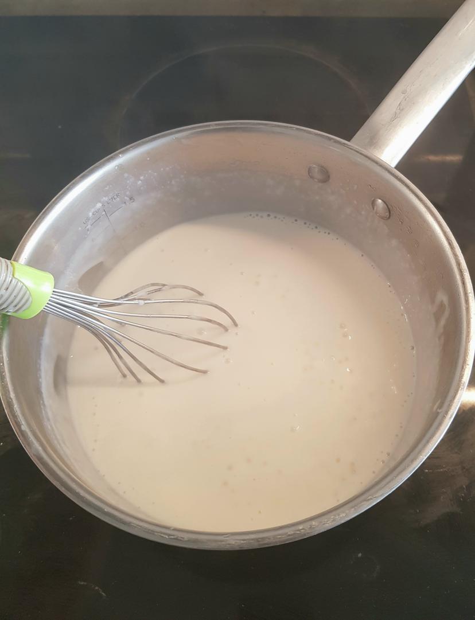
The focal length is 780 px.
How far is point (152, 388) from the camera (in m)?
0.40
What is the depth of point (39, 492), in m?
0.37
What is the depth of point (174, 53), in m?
0.47
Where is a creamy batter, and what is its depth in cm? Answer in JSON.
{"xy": [256, 389], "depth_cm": 40.0}
